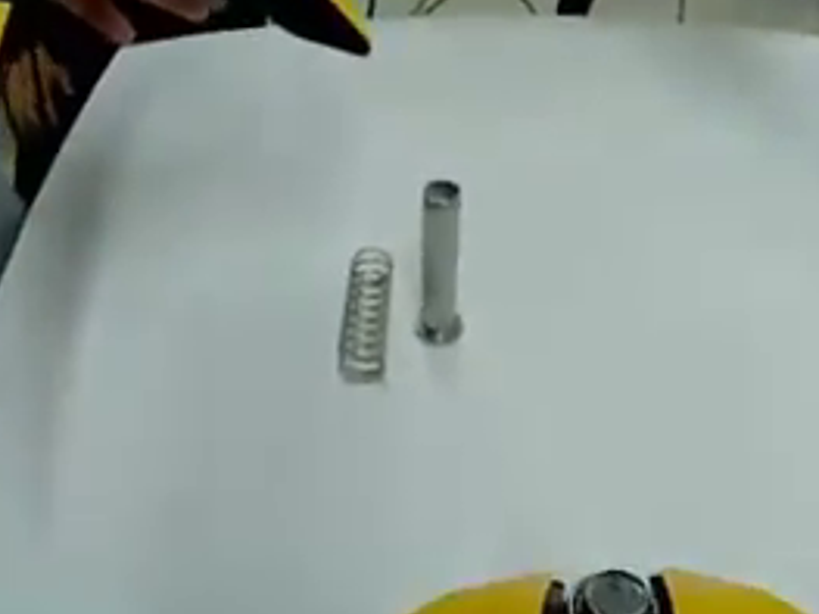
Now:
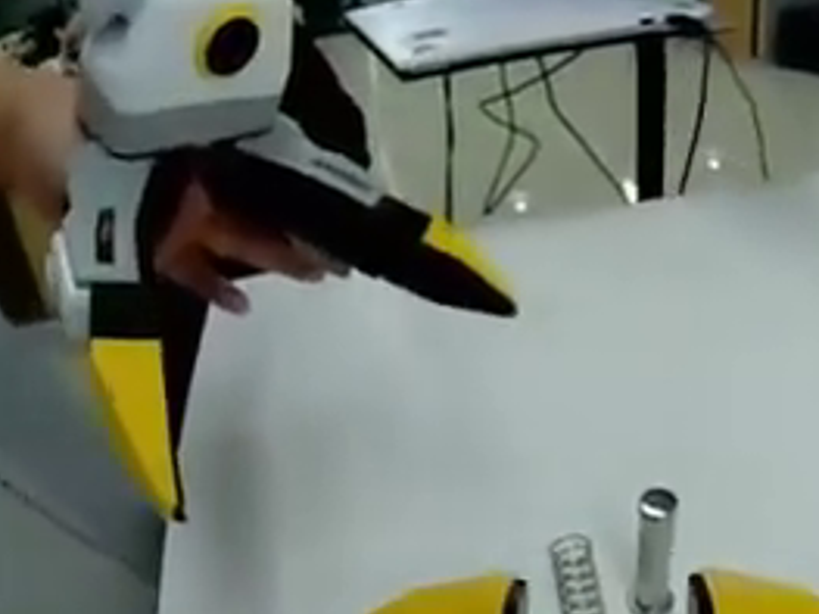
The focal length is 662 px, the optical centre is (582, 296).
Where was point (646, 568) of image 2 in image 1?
[432, 283]
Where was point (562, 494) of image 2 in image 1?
[385, 229]
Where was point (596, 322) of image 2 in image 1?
[465, 100]
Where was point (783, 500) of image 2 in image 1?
[606, 267]
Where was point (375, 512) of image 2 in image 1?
[205, 230]
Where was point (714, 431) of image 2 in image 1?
[553, 199]
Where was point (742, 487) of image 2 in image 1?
[567, 249]
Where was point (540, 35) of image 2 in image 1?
out of view
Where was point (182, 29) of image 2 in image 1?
out of view
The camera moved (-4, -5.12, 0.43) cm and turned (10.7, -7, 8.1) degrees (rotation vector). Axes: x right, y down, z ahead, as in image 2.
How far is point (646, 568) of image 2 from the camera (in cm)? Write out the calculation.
Same point in image 1: (432, 283)
Lens distortion: too large to triangulate
Depth ≈ 20.4 cm
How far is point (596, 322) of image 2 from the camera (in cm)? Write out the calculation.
Same point in image 1: (465, 100)
Lens distortion: too large to triangulate
Depth ≈ 38.7 cm
